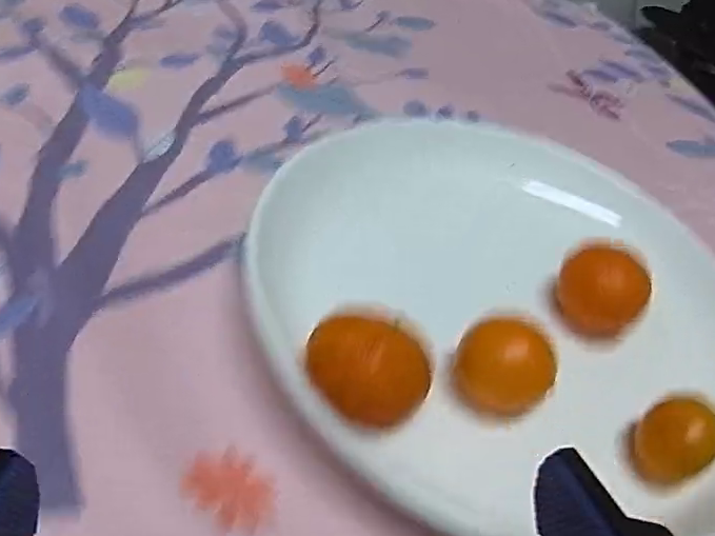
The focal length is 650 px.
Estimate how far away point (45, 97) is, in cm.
35.0
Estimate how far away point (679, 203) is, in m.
0.382
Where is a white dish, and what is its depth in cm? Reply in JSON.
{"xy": [442, 223], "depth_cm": 31.7}
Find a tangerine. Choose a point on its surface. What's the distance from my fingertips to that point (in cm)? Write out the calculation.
Where the fingertips would meet: at (283, 451), depth ≈ 13.1 cm
Tangerine: at (373, 371), depth ≈ 20.3 cm
Ahead = object depth - fingertip depth = 20.3 - 13.1 = 7.2 cm
Right of the fingertips ≈ 2.8 cm
Down from the fingertips ≈ -0.7 cm
Distance = √(ahead² + right² + down²) = √(7.2² + 2.8² + (-0.7)²) = 7.8 cm
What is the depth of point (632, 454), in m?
0.232
